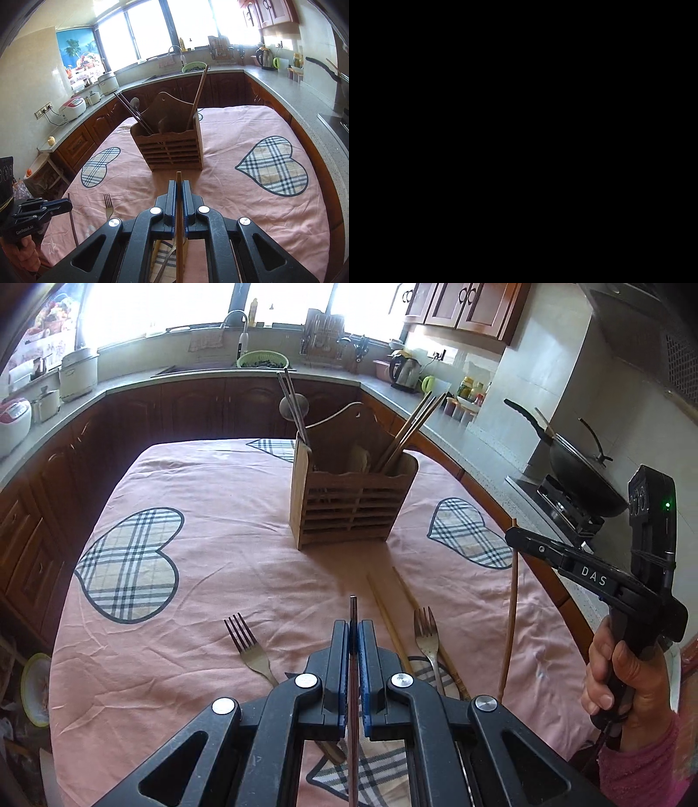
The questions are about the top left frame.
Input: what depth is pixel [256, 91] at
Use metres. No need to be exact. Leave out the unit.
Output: 0.79
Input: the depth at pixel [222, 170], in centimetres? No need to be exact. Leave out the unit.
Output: 29
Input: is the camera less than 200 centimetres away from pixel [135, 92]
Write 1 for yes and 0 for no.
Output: 1
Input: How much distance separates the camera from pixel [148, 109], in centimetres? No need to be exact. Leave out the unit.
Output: 29
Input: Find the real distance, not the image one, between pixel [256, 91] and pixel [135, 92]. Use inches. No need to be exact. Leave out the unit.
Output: 49
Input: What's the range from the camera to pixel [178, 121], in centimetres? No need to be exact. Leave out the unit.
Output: 29
